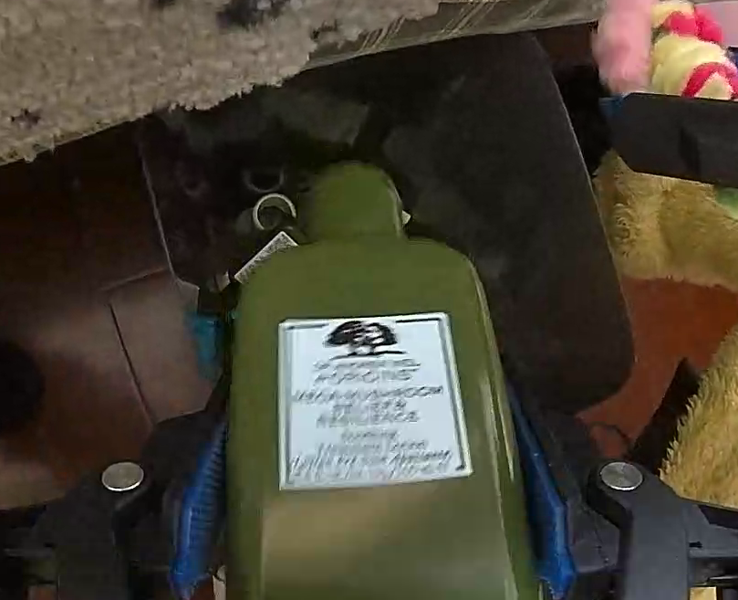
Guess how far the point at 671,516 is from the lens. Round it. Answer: Approx. 7 centimeters.
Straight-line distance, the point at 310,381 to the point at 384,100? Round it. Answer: Approx. 17 centimeters.
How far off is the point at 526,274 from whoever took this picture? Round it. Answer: Approx. 25 centimeters.
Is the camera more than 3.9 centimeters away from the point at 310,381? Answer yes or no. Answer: Yes.
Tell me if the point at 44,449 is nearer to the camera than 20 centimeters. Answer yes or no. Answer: No.
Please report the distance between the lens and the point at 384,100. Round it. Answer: Approx. 23 centimeters.
